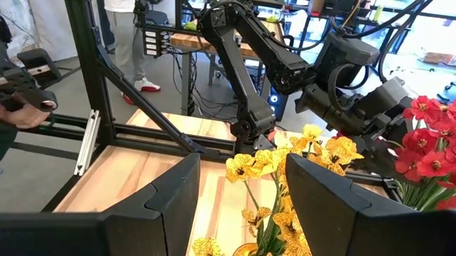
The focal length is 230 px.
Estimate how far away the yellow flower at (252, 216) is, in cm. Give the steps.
Actual size: about 2.1 cm
Edge pixels: (242, 210), (261, 222)
Size in the image = sqrt((261 - 242)^2 + (222 - 210)^2) = 22 px
Depth = focal length * actual size / size in the image = 230 * 2.1 / 22 = 22.0 cm
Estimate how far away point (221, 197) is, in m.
0.512
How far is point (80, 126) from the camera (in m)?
0.634
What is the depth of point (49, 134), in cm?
60.7
